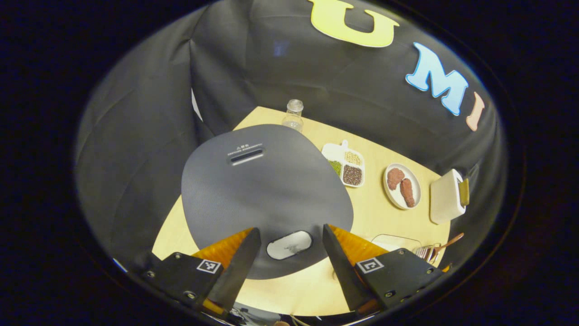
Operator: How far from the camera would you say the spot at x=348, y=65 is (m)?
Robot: 0.382 metres
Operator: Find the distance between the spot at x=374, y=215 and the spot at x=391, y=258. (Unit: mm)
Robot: 409 millimetres
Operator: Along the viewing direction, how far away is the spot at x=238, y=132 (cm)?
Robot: 24.8 centimetres
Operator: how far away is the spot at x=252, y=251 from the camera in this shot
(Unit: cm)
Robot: 12.2 centimetres
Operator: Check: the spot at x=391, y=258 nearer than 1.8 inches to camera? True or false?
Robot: False
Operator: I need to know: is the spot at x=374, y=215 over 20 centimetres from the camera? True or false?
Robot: True
